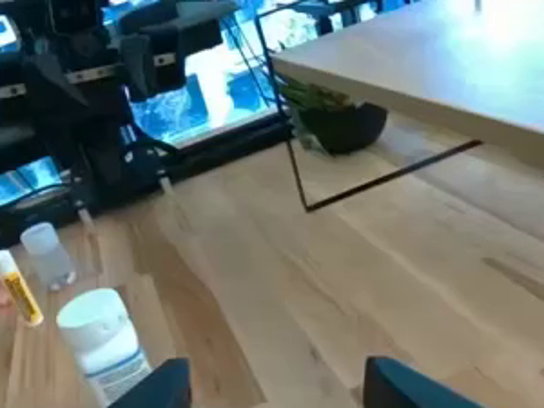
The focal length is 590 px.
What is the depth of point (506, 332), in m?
0.354
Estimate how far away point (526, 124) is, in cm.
21.6
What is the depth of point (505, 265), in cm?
41.1
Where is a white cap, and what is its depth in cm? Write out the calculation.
Position in the image: (93, 316)
Opposite edges: (62, 336), (121, 301)
Span in pixels = √((121 − 62)² + (336 − 301)²) = 69 px
Real span ≈ 3.9 cm
Depth = focal length × real span / span in pixels = 590 × 3.9 / 69 = 33.3 cm
